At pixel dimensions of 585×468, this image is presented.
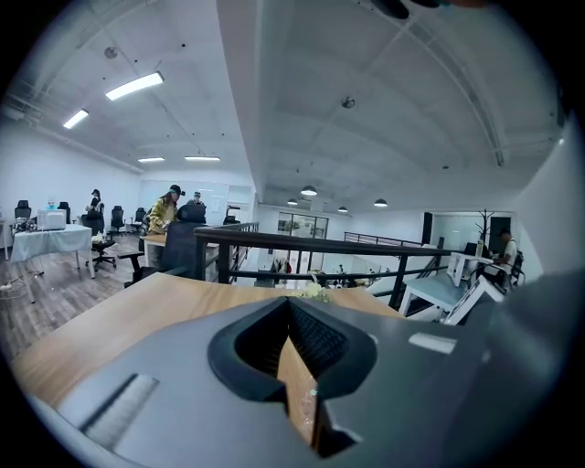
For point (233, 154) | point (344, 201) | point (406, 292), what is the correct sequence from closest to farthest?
point (406, 292), point (233, 154), point (344, 201)

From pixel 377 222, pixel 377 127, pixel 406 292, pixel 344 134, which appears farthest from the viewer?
pixel 377 222

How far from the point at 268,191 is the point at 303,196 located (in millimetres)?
1857

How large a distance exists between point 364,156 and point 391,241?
4.01 meters

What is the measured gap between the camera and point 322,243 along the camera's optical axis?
0.82 metres

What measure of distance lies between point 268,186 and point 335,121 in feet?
15.29

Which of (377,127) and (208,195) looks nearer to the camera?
(377,127)

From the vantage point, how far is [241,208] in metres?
5.44

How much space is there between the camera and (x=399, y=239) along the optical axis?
5.24 metres

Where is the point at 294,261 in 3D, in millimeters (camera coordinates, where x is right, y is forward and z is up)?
(276, 9285, -2046)

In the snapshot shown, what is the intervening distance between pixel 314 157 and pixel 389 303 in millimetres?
4832

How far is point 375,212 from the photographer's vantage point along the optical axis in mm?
6542

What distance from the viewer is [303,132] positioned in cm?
328.2

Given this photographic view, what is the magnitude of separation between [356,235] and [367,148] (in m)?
4.76

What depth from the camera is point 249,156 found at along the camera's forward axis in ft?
7.07

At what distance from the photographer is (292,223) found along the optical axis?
731.8 centimetres

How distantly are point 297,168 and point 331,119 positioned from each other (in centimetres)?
299.8

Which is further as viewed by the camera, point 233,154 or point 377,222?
point 377,222

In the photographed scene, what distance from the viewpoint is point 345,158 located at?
4.29m

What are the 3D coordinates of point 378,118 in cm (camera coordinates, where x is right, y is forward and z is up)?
(197.7, 224.7, 255.8)

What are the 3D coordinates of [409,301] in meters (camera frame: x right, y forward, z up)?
(0.946, 0.832, -0.554)

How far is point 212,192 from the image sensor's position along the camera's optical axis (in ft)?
15.81

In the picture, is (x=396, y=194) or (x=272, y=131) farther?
(x=396, y=194)
